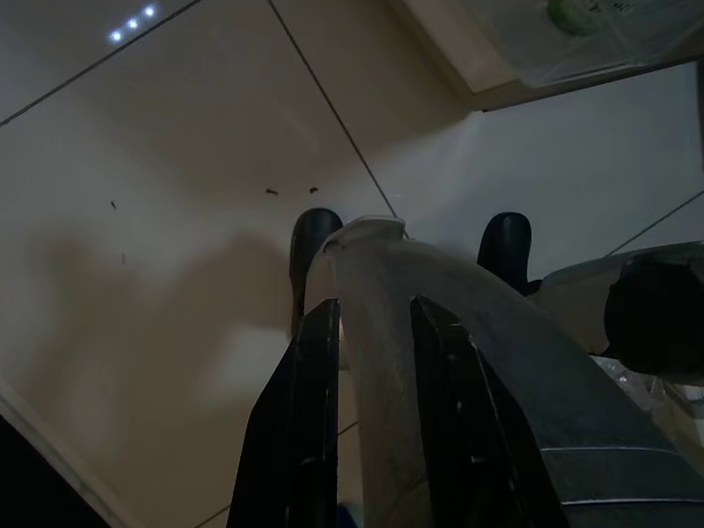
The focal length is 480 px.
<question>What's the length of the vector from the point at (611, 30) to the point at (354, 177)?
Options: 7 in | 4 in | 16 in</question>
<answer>16 in</answer>
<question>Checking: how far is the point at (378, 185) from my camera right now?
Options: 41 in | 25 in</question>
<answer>25 in</answer>
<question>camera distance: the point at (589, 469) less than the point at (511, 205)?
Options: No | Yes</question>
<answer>Yes</answer>
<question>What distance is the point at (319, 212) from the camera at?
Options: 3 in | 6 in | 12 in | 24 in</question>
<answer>24 in</answer>
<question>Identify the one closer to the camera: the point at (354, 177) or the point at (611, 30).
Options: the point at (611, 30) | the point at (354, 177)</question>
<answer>the point at (611, 30)</answer>
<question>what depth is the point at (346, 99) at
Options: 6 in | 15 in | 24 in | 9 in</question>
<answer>24 in</answer>
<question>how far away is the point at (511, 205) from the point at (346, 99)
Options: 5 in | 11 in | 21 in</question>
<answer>11 in</answer>
